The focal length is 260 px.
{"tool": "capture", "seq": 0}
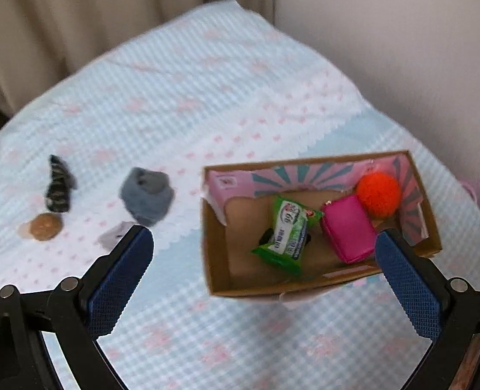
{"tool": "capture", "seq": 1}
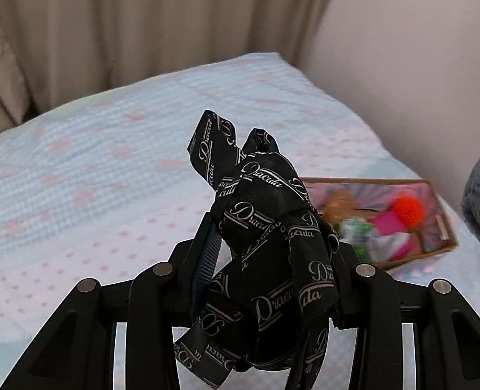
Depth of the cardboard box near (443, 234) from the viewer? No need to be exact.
425 mm

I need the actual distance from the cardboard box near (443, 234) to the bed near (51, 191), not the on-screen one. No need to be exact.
886 mm

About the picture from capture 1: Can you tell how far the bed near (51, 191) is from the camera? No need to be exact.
527 mm

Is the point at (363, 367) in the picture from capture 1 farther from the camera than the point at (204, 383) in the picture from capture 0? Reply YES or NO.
NO

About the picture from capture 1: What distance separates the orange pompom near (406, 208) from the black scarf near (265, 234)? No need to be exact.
519 mm

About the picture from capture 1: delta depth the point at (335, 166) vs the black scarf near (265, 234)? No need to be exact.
535 mm

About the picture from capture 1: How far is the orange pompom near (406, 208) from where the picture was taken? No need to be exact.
487 mm

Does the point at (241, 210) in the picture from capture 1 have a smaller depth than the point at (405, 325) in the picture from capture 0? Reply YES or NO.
YES

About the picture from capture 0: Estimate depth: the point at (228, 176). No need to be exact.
386 mm

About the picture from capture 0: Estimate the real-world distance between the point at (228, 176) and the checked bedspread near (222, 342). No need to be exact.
258 mm

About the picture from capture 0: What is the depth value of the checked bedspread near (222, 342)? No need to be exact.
370 mm

